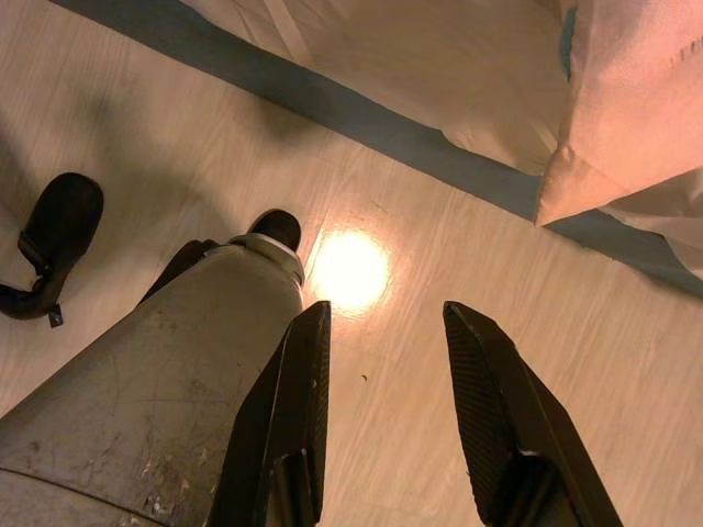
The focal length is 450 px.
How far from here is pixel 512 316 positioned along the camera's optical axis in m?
0.691

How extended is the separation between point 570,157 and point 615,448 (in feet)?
2.575

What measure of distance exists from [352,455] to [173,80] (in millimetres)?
579

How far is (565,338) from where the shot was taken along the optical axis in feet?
2.327

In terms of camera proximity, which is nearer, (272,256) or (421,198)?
(272,256)

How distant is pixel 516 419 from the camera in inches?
2.85

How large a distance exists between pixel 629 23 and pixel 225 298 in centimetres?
15.7

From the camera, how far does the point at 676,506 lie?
800mm

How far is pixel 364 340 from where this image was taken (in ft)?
2.135

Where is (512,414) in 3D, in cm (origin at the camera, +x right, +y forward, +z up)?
(2.6, 7.3, -2.5)

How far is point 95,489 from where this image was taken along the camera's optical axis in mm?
84

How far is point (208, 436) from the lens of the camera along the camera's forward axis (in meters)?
0.102

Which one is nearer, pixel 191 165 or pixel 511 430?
pixel 511 430

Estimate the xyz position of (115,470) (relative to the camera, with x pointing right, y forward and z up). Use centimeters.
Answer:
(-4.7, 8.8, -4.1)

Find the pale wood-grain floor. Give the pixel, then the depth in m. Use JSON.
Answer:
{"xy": [441, 276], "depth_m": 0.666}

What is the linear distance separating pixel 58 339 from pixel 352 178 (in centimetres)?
44.3

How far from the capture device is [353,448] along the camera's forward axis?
2.195ft

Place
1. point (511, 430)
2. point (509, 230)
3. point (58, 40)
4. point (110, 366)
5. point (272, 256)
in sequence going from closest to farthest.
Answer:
point (511, 430) → point (110, 366) → point (272, 256) → point (58, 40) → point (509, 230)
